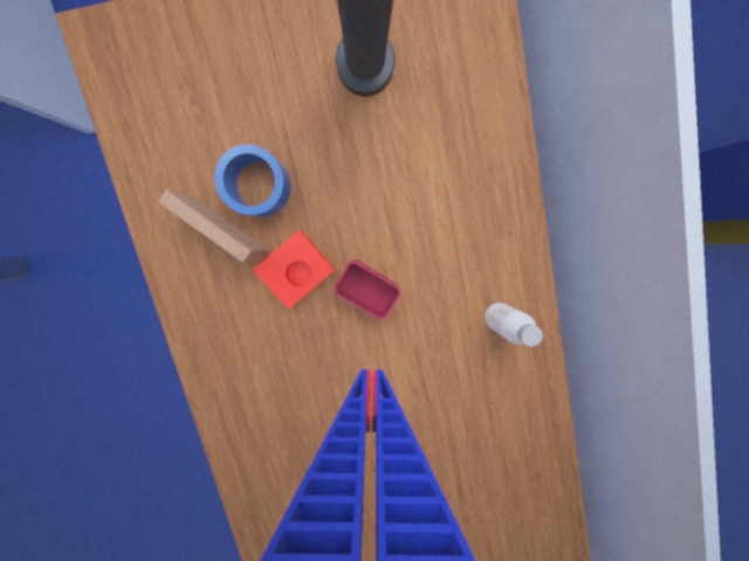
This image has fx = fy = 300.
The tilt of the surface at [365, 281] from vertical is 90 degrees.
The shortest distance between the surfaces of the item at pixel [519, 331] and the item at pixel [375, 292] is 16.3 cm.
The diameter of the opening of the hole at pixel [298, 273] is 4.3 cm.
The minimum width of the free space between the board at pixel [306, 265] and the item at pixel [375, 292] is 1.4 cm.
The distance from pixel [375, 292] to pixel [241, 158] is 29.5 cm.
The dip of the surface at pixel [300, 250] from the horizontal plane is 0 degrees.
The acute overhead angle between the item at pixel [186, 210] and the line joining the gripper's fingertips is 36 degrees.
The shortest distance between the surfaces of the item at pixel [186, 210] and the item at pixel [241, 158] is 2.8 cm.
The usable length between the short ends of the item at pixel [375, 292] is 9.2 cm.
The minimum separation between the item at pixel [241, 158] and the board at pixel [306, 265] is 4.6 cm.
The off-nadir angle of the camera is 8 degrees.
